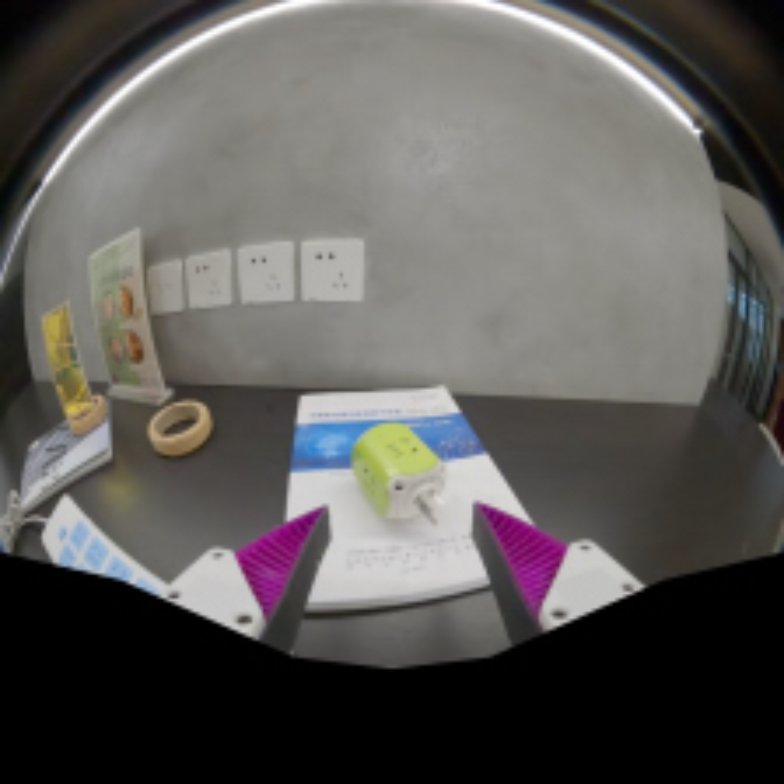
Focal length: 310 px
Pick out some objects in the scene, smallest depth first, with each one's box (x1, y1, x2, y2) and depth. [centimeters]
white blue book: [287, 388, 528, 612]; 21.1 cm
green travel adapter: [354, 424, 444, 522]; 22.6 cm
beige tape roll: [147, 399, 214, 458]; 33.2 cm
white wall socket: [186, 248, 234, 308]; 38.8 cm
white wall socket: [238, 242, 294, 304]; 38.9 cm
white wall socket: [147, 259, 186, 315]; 39.0 cm
white wall socket: [301, 238, 364, 301]; 39.2 cm

